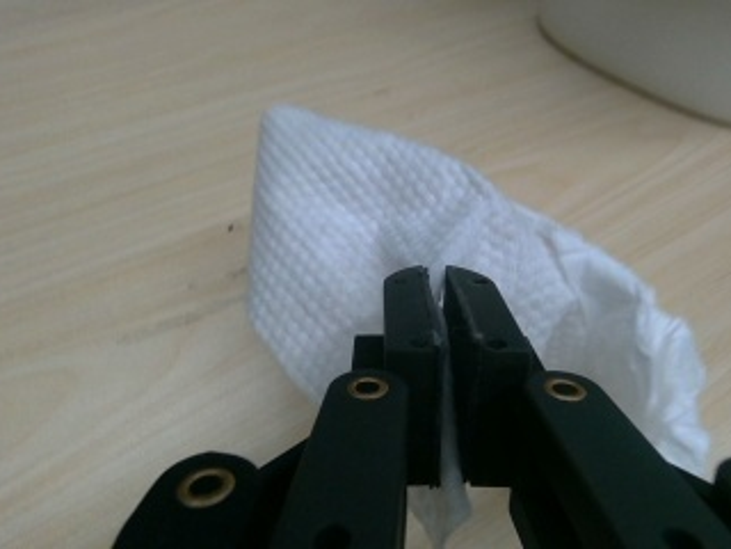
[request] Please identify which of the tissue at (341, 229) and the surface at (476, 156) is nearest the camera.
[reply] That would be the tissue at (341, 229).
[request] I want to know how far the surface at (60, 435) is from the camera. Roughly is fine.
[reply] Maybe 16 centimetres.
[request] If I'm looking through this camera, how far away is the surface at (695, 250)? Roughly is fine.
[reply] Its depth is about 21 centimetres.
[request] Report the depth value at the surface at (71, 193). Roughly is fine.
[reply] 23 centimetres from the camera.
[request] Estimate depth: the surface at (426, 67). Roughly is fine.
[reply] Somewhere near 29 centimetres.
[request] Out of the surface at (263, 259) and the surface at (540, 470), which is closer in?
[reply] Going with the surface at (540, 470).
